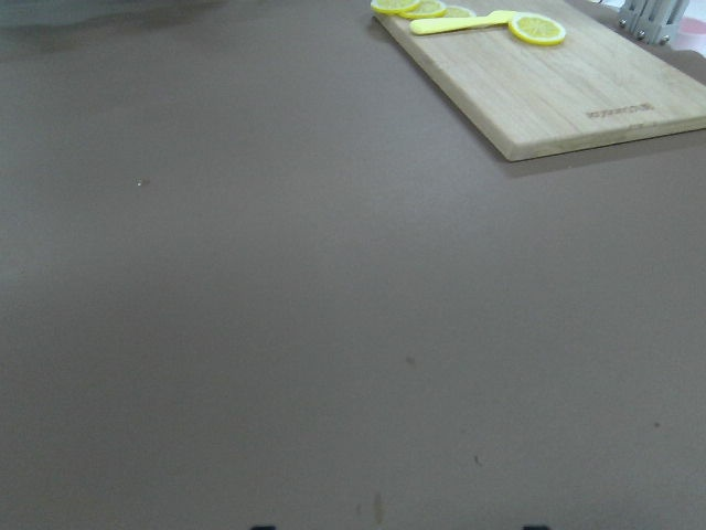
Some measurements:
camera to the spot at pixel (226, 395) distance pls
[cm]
It's 25.5 centimeters away.
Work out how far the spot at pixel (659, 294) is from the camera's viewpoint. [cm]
31.6 centimeters from the camera.
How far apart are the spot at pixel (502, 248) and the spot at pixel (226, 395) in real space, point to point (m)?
It's about 0.198 meters.
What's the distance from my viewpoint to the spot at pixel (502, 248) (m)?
0.340 meters from the camera.
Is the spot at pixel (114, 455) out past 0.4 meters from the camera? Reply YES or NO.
NO
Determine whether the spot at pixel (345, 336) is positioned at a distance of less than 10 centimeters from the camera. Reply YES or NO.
NO
